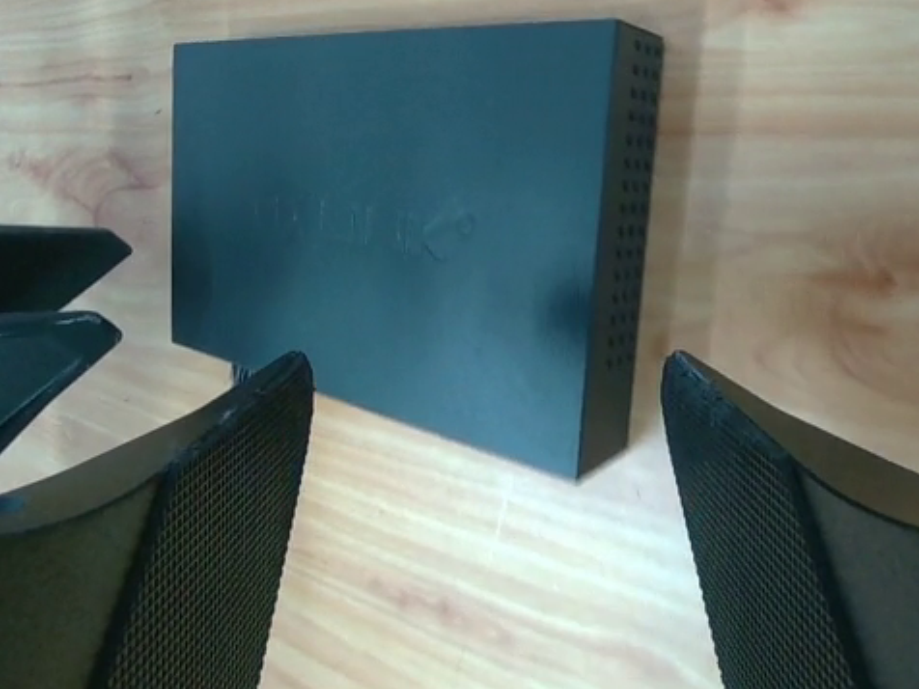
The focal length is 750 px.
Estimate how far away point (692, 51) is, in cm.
16.7
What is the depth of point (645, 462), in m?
0.18
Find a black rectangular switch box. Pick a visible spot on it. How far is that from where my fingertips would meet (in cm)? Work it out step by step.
Where the fingertips would meet: at (488, 375), depth ≈ 14.9 cm
Black rectangular switch box: at (410, 207), depth ≈ 18.5 cm
Forward = object depth − fingertip depth = 18.5 − 14.9 = 3.6 cm
Right of the fingertips ≈ -1.9 cm
Down from the fingertips ≈ -3.6 cm
Total distance = √(forward² + right² + down²) = √(3.6² + (-1.9)² + (-3.6)²) = 5.4 cm
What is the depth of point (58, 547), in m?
0.06
